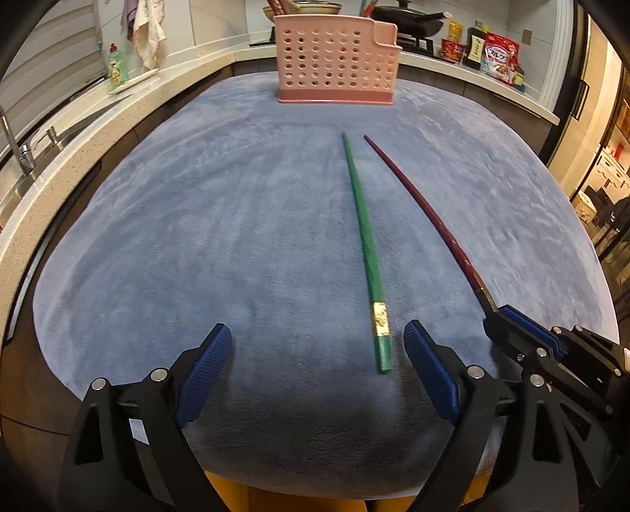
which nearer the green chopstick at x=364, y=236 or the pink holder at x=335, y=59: The green chopstick
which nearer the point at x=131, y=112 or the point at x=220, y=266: The point at x=220, y=266
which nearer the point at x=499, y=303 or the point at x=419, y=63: The point at x=499, y=303
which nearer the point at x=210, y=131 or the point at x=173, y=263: The point at x=173, y=263
